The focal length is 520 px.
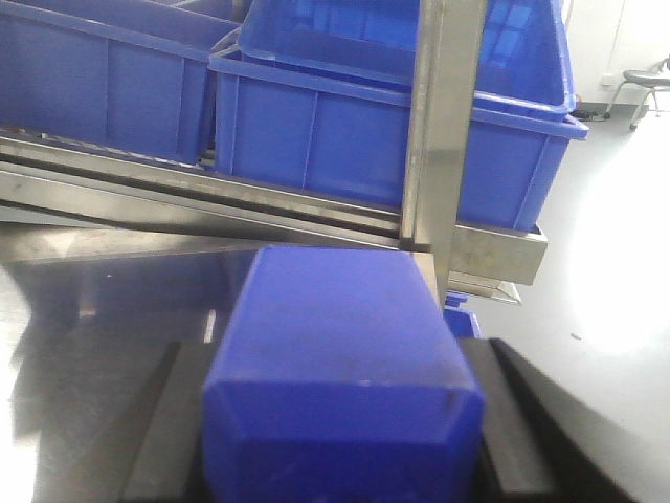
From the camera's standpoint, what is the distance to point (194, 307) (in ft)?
1.658

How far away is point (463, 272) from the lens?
2.313 feet

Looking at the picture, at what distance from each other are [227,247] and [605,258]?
1.988 meters

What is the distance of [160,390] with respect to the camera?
9.3 centimetres

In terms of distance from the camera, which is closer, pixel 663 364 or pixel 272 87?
pixel 272 87

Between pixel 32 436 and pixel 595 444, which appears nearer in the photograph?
pixel 595 444

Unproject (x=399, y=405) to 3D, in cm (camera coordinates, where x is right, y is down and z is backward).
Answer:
(0.9, 2.5, -7.4)

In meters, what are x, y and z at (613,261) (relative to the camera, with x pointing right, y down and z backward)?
(1.148, 0.115, -2.133)

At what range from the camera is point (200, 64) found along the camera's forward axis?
27.29 inches

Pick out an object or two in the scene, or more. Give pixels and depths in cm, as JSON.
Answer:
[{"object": "floor", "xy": [612, 283], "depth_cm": 197.1}]

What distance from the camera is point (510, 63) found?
892 millimetres

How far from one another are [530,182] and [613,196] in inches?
95.69

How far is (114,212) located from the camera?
0.660 metres

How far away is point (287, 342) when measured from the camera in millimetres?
85

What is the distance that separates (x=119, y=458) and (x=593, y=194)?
3083 millimetres

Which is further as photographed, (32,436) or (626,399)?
(626,399)

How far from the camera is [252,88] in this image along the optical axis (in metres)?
0.654

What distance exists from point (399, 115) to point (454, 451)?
611 millimetres
